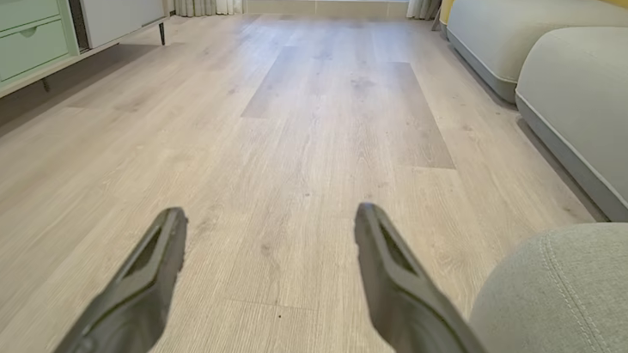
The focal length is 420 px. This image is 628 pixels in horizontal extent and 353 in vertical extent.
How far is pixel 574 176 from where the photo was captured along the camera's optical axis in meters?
1.24

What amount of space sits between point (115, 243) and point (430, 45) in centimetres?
235.9

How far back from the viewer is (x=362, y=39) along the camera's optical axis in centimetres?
287.8

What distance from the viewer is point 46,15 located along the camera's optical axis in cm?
150.9

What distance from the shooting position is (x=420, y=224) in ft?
3.59

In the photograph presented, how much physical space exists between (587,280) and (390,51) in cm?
236.7

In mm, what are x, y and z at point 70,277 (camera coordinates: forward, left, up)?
(864, 510, -216)

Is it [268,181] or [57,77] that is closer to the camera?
[268,181]

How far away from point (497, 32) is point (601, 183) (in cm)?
96.4

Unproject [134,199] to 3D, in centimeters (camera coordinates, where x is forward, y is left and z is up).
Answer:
(112.7, 48.7, -6.5)

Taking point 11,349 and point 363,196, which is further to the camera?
point 363,196

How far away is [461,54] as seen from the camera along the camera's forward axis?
2385 millimetres

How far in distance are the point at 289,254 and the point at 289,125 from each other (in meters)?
0.72

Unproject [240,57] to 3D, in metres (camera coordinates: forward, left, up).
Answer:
(2.457, 0.426, 0.699)

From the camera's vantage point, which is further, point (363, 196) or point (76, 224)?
point (363, 196)

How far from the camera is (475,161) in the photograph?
1400 millimetres

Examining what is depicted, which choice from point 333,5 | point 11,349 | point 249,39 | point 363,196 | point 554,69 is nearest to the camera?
point 11,349

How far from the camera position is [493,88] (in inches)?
74.26

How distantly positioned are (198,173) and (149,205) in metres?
0.20

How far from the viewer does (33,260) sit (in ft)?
2.94

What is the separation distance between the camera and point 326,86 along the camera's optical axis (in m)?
2.02

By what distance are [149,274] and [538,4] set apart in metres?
2.14

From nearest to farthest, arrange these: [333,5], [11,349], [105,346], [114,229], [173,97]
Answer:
[105,346] < [11,349] < [114,229] < [173,97] < [333,5]
